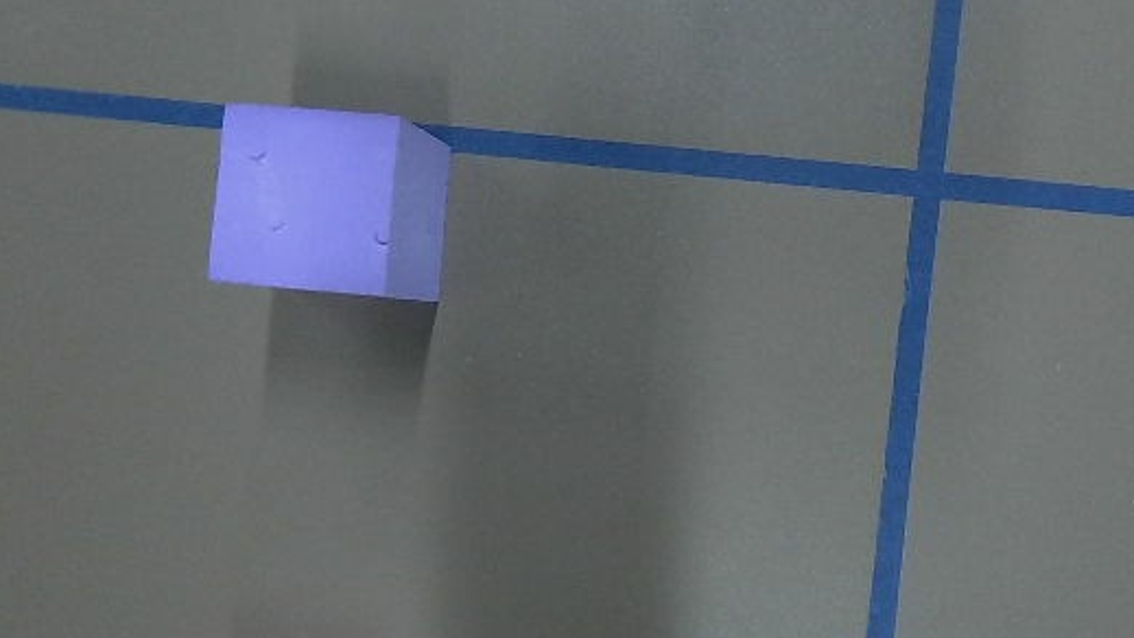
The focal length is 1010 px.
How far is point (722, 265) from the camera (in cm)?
38.5
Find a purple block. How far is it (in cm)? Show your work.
Pixel: (326, 204)
Endpoints: (214, 191), (445, 212)
Size in pixels = sqrt((445 - 214)**2 + (212 - 191)**2) = 232 px
True size ~ 8.1 cm
Depth = focal length * true size / size in pixels = 1010 * 8.1 / 232 = 35.3 cm
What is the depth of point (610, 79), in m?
0.391
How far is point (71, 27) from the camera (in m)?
0.408
